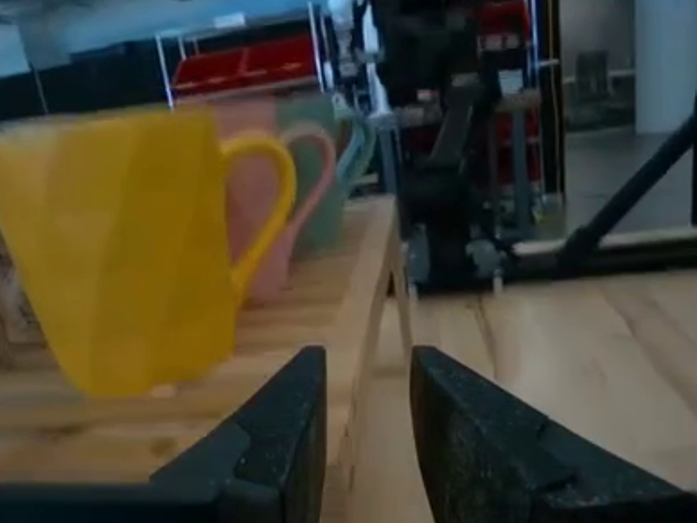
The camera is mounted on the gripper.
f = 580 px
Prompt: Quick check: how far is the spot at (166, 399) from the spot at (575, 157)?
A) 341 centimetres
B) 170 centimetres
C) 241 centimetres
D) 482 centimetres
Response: D) 482 centimetres

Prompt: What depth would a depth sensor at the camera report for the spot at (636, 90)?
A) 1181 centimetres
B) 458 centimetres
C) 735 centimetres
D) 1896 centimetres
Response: B) 458 centimetres

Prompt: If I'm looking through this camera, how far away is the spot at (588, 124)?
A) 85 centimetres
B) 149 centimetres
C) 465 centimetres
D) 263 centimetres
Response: C) 465 centimetres

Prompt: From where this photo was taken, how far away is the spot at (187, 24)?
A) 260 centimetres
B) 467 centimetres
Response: B) 467 centimetres

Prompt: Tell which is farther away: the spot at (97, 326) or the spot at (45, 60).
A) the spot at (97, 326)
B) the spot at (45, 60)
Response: B) the spot at (45, 60)

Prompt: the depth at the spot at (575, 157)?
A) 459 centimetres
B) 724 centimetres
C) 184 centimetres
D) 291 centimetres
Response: A) 459 centimetres

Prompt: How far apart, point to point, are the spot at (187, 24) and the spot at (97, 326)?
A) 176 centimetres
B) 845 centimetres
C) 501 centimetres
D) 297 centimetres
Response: C) 501 centimetres

